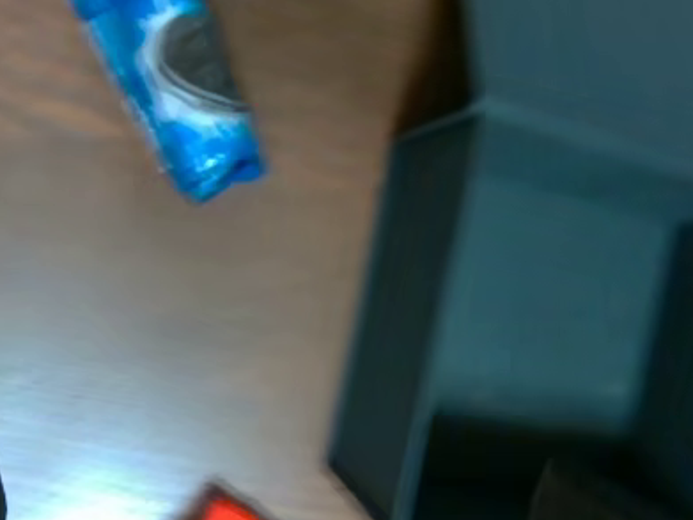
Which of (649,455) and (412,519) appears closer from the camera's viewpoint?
(412,519)

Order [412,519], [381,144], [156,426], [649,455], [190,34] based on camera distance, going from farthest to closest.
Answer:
[649,455]
[381,144]
[156,426]
[412,519]
[190,34]

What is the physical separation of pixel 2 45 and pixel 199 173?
0.110 metres

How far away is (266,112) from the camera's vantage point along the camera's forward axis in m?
0.289

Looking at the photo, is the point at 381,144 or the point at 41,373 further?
the point at 381,144

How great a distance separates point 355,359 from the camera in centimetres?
31.1

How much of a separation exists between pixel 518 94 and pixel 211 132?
0.127 meters

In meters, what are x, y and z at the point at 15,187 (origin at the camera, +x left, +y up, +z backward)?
(0.152, 0.034, -0.246)

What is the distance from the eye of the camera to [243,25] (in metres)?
0.283

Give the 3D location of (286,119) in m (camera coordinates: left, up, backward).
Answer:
(0.032, 0.071, -0.294)

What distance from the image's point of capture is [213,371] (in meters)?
0.285

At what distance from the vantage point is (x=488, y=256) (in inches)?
13.34

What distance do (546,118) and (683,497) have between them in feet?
0.722

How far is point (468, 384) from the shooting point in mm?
340

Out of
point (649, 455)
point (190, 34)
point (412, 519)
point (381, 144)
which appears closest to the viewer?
point (190, 34)

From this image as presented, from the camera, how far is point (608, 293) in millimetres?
371

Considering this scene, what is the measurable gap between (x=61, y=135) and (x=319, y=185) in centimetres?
12.9

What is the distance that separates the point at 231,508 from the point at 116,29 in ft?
0.764

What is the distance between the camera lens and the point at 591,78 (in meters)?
0.283

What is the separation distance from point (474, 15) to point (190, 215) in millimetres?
155

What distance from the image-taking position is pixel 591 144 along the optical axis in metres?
0.270

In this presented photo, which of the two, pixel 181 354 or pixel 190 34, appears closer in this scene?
pixel 190 34

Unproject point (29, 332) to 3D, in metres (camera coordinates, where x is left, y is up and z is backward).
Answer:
(0.149, -0.034, -0.251)
